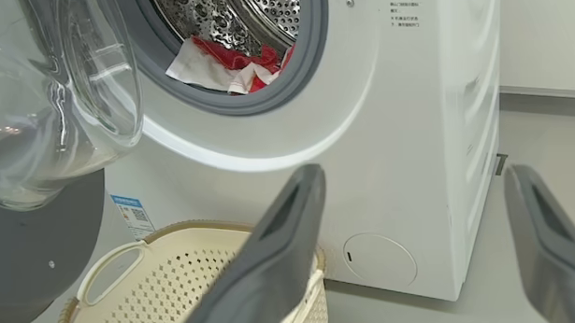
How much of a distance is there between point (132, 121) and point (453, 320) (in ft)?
1.584

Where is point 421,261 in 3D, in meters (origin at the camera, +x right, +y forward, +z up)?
(0.179, 0.604, -0.137)

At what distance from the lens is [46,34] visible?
17.48 inches

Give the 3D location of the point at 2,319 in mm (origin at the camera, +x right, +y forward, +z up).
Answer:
(-199, 375, -113)

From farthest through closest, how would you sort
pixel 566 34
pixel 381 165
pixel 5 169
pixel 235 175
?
pixel 566 34, pixel 235 175, pixel 381 165, pixel 5 169

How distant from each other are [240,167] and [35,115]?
0.914 ft

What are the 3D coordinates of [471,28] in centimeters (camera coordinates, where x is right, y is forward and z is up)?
(21.9, 52.9, 16.2)

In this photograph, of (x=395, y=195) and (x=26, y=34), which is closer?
(x=26, y=34)

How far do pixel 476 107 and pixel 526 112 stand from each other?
1.987 ft

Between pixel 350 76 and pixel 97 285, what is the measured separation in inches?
16.07

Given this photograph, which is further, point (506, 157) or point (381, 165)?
point (506, 157)

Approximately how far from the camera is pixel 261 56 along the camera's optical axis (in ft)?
2.387

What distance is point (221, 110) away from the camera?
637mm

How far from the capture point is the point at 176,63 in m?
0.689

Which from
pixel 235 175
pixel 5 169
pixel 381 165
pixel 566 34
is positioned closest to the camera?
pixel 5 169

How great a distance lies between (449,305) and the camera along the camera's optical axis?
2.132 feet

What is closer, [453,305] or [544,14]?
[453,305]

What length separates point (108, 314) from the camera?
25.24 inches

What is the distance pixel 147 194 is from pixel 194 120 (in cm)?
18.1

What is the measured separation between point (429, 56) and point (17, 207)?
0.379 meters

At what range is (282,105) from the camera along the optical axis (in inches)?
23.07

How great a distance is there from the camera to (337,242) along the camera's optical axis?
2.142 feet

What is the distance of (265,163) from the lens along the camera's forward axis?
0.639 m
